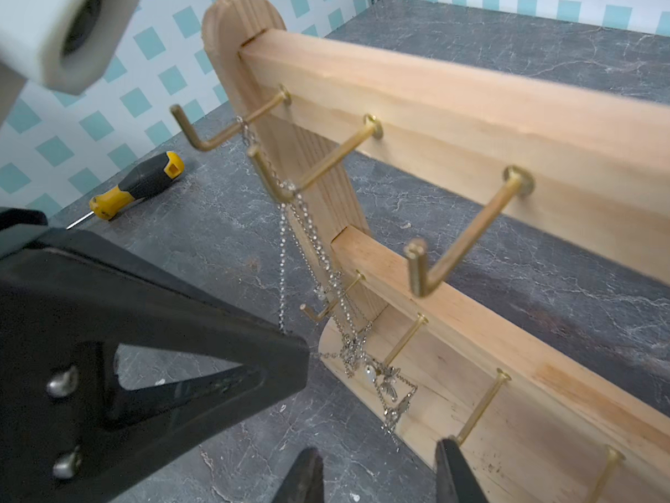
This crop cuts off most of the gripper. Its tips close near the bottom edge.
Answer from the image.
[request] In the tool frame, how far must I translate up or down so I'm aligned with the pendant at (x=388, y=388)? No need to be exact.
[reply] 3 in down.
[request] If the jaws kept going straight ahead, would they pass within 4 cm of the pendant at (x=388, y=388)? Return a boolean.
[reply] False
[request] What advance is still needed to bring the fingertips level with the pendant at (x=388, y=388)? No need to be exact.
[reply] 4 in.
